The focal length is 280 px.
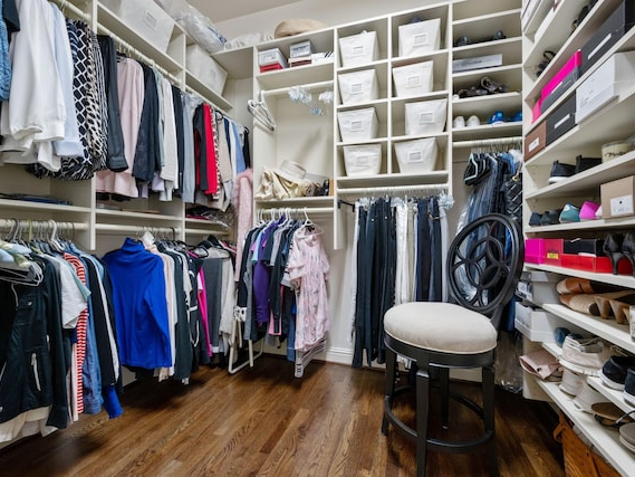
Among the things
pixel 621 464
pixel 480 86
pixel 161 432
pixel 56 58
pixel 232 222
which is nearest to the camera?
pixel 621 464

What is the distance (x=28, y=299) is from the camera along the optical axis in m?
1.08

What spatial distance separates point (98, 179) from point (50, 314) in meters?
0.70

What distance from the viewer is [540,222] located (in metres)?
1.27

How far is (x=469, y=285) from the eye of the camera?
158cm

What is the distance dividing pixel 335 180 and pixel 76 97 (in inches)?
54.1

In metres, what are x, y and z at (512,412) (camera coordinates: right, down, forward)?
(1.10, 0.98, 1.56)

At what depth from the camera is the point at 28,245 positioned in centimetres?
127

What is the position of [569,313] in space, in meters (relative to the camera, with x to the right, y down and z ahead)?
(0.96, 0.28, 1.05)

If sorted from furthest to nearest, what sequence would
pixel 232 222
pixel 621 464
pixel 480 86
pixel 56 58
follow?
pixel 232 222
pixel 480 86
pixel 56 58
pixel 621 464

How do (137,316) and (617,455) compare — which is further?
(137,316)

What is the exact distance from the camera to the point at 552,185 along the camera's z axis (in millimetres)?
1142

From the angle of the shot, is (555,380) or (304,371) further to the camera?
(304,371)

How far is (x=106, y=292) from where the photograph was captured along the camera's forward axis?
54.3 inches

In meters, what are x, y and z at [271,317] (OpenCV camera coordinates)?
(-0.30, 0.52, 1.88)

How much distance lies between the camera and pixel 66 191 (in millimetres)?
1491

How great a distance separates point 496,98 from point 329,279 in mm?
1643

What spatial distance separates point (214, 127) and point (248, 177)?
42cm

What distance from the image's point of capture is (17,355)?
104 cm

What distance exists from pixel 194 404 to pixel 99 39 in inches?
80.0

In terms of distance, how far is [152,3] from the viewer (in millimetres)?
1720

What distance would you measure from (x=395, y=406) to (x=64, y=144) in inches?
80.6

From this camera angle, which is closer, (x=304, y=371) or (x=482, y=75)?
(x=482, y=75)
